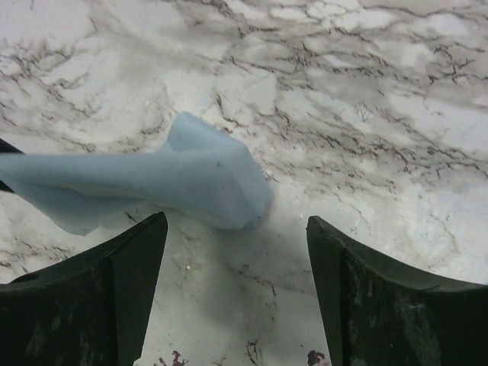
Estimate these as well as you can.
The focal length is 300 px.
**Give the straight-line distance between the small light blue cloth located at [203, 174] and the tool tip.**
3.4cm

